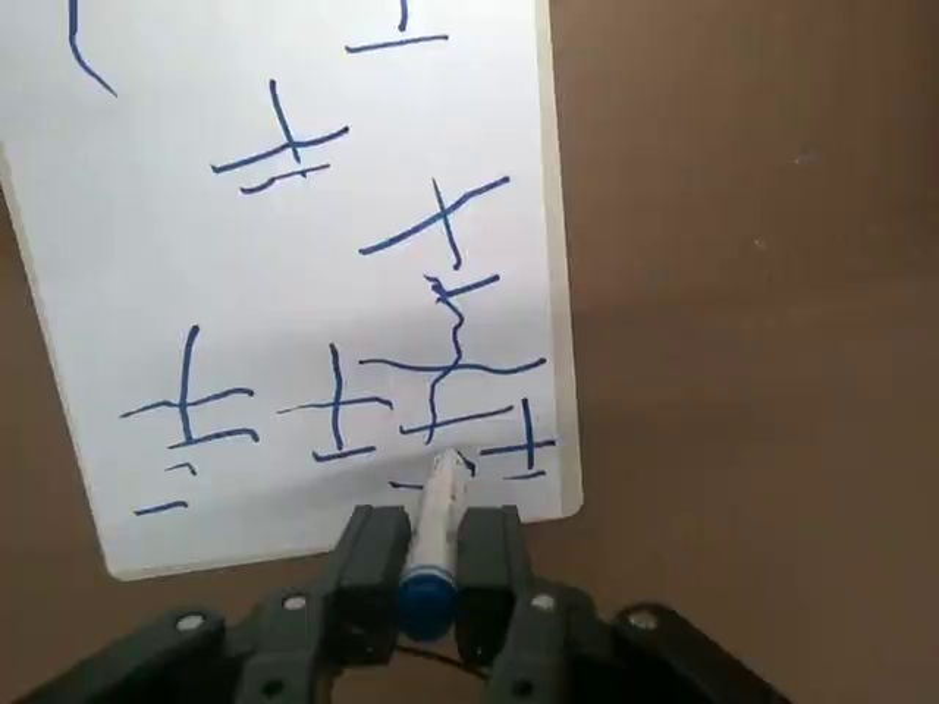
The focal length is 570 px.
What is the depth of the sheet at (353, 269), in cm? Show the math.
Real size ≈ 22.3 cm
Edge pixels: (33, 292), (566, 254)
Size in the image = √((566 − 33)² + (292 − 254)²) = 534 px
Distance from the camera = focal length × real size ÷ size in the image = 570 × 22.3 ÷ 534 = 23.8 cm
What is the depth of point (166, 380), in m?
0.24
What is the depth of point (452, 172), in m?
0.24
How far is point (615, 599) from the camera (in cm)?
29.0
